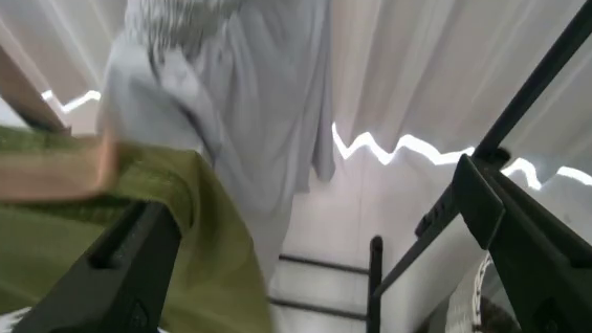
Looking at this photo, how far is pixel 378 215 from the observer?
4.152ft

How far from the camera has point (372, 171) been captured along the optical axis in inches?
54.86

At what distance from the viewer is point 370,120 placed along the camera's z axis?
1331 mm

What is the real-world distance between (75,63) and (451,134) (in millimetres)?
1516

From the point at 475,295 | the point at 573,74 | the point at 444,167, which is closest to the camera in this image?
the point at 475,295

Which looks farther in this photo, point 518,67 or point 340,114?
point 340,114

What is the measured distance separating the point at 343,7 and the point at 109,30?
792mm

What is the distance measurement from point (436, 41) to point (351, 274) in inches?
30.79

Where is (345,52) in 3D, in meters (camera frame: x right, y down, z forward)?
(0.160, -0.372, 1.111)

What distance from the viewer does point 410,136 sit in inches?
54.08

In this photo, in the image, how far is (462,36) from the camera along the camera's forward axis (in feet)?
3.24

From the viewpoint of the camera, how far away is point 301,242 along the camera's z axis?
1.17 metres

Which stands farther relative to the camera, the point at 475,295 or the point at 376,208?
the point at 376,208

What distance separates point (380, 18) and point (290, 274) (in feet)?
2.74

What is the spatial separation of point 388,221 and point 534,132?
650mm

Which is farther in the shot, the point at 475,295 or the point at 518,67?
the point at 518,67

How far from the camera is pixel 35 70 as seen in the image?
137.1 cm

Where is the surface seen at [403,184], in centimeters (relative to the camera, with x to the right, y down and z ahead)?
(43.4, 7.4, 136.0)

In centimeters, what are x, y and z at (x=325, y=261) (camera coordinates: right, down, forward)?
(9.8, 32.3, 114.3)

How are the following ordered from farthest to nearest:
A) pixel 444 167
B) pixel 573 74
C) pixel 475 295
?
pixel 444 167, pixel 573 74, pixel 475 295

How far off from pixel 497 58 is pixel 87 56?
4.741 feet

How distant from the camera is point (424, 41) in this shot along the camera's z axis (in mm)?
1016

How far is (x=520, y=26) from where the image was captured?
0.94 metres
